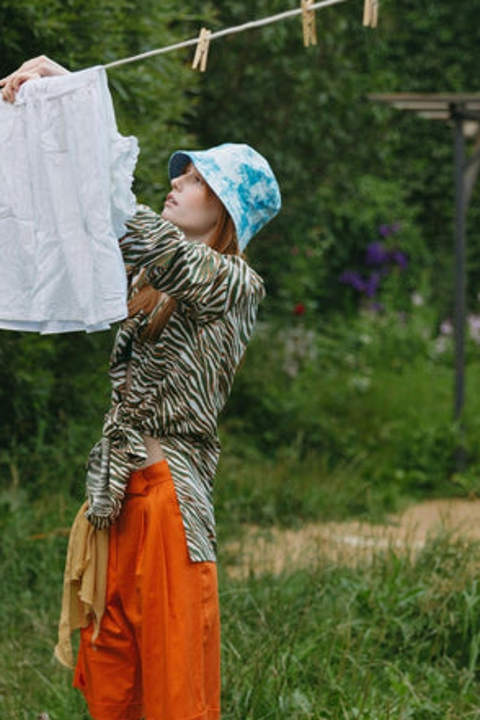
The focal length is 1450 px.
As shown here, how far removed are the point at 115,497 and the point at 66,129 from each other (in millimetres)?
800

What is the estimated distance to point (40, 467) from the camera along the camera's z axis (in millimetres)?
7593

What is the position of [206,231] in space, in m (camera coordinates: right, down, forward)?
(-0.08, -0.29, 3.26)

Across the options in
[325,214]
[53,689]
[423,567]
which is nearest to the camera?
[53,689]

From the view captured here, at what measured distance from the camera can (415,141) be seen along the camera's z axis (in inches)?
637

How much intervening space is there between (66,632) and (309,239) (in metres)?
8.55

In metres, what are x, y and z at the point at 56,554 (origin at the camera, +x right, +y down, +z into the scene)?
(-0.82, 0.87, 6.46)

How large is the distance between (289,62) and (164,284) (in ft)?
25.8

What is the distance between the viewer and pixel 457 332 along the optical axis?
388 inches

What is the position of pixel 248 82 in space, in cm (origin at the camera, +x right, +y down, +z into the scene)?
(6, -201, 1050)

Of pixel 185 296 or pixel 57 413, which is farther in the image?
pixel 57 413

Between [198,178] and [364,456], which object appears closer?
[198,178]

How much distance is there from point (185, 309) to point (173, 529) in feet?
1.58

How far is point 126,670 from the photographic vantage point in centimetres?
319

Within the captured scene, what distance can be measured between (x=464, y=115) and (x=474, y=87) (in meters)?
6.54

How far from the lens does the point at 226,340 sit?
127 inches

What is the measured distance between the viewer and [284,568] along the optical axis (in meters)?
5.74

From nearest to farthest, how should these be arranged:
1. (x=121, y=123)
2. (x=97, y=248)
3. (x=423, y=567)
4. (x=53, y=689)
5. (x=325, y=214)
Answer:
(x=97, y=248) < (x=53, y=689) < (x=423, y=567) < (x=121, y=123) < (x=325, y=214)

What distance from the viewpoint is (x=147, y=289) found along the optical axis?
10.6ft

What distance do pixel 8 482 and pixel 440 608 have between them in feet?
9.93

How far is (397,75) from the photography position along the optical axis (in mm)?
16206

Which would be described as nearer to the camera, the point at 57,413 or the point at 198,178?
the point at 198,178

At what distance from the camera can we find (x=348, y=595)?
210 inches
